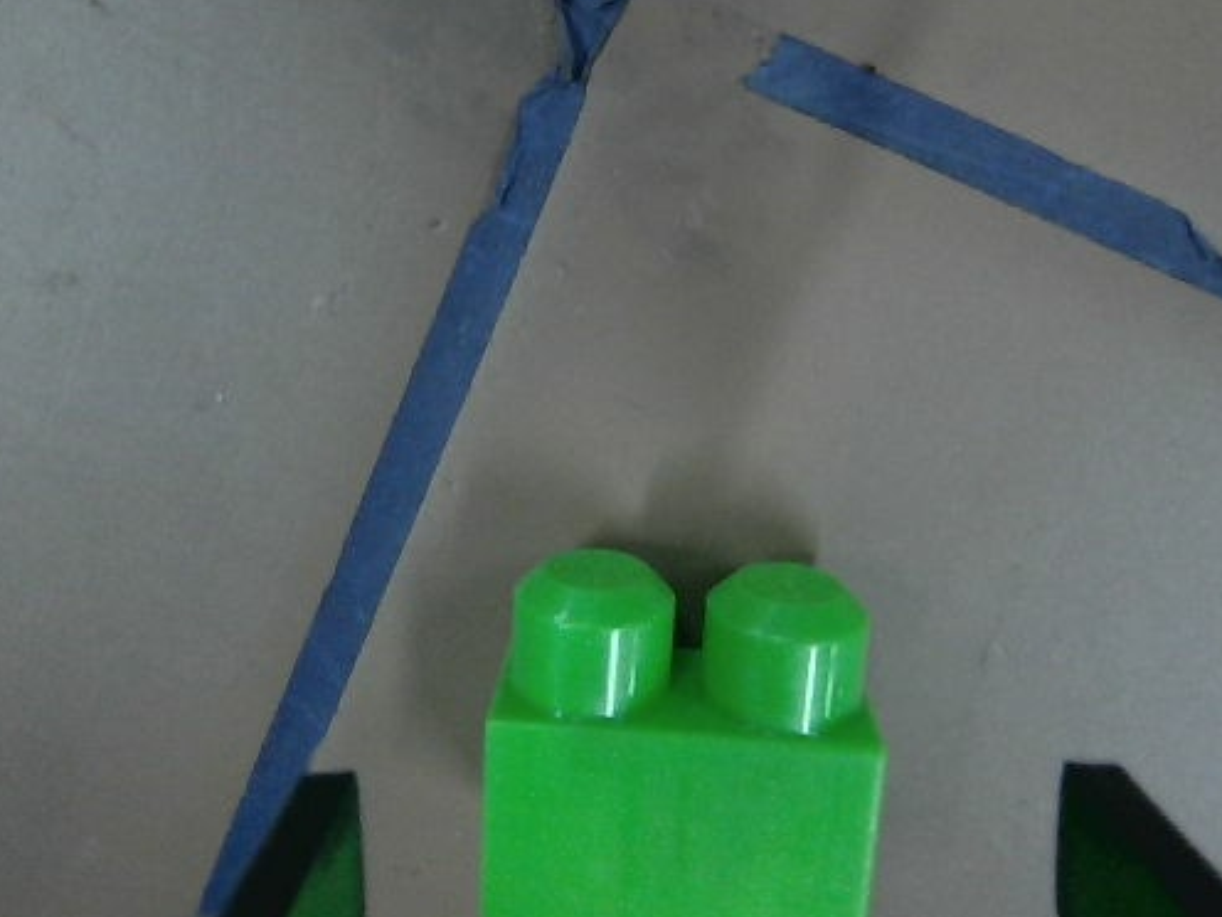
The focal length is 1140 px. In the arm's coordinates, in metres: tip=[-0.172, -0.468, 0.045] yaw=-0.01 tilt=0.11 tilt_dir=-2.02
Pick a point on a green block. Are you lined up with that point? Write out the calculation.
Green block: pixel (681, 794)
Where the gripper would land: (702, 735)
Gap right in the picture ~ -0.003 m
Gap up in the picture ~ -0.010 m
Picture right, in the arm's axes = (cos(yaw), sin(yaw)) = (cos(-0.01), sin(-0.01)) = (1.000, -0.010)
Picture up, in the arm's axes = (-sin(yaw), cos(yaw)) = (0.010, 1.000)
Move = gap right * picture right + gap up * picture up = -0.003 * (1.000, -0.010) + (-0.010) * (0.010, 1.000) = (-0.003, -0.010) m
Target = tip + move = (-0.172, -0.468) + (-0.003, -0.010) = (-0.175, -0.478) m
Distance to move = sqrt((-0.003)**2 + (-0.010)**2) = 0.010 m
Lined up (within 0.02 m)? 0.010 < 0.02, so yes
